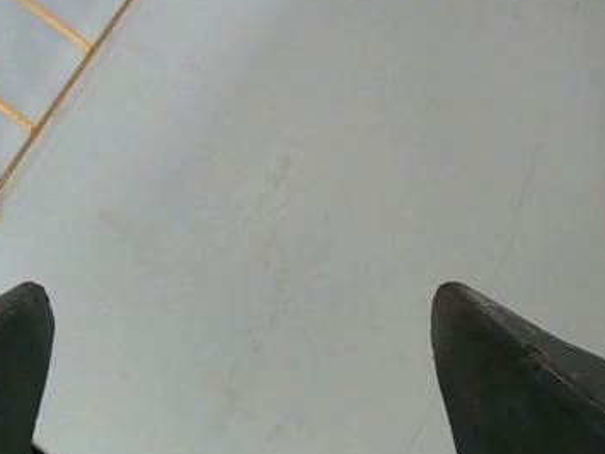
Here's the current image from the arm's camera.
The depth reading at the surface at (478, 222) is 0.493 m.
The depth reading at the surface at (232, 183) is 0.551 m.
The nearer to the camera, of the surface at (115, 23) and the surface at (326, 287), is the surface at (326, 287).
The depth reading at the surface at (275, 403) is 0.482 m.
